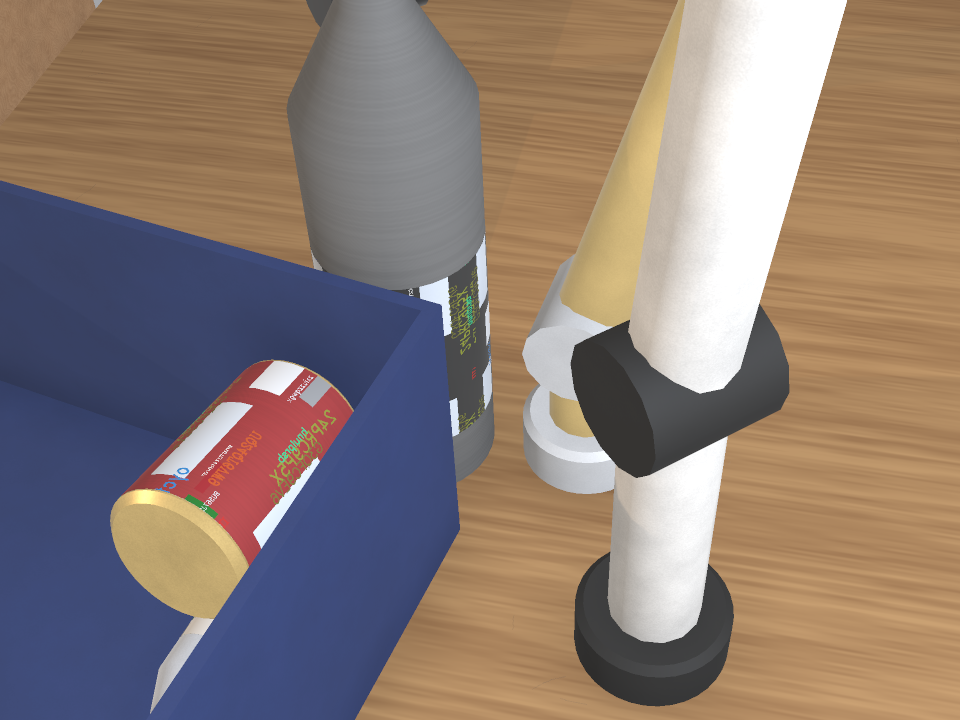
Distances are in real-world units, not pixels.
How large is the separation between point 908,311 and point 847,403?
93mm

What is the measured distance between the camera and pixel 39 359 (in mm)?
757

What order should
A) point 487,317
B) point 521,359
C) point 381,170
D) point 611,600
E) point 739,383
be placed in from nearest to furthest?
point 739,383 → point 381,170 → point 611,600 → point 487,317 → point 521,359

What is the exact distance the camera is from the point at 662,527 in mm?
548

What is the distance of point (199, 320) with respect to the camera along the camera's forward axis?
26.01 inches

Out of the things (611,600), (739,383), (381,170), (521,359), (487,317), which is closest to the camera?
(739,383)

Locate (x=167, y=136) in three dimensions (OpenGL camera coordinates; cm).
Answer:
(-23.5, 16.8, -97.0)

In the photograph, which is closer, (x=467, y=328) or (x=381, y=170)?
(x=381, y=170)

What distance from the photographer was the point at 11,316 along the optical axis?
2.415 feet

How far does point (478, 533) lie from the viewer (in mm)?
704

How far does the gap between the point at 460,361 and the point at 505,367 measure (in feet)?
0.42

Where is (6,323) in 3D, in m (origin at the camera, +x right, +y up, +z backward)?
(-0.273, 0.021, -0.744)

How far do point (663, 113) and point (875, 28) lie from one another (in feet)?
1.88

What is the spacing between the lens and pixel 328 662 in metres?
0.57

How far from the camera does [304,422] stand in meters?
0.60

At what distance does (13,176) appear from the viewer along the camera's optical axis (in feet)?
3.09

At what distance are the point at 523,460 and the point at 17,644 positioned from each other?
0.29 metres

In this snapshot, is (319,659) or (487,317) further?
(487,317)

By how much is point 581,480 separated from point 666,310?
0.875ft

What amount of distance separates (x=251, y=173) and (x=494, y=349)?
0.25 m

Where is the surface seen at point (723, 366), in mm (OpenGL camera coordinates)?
(90, -2, -475)

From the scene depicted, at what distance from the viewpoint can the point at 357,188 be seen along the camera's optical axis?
57.2 centimetres

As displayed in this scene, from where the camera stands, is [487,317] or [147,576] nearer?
[147,576]
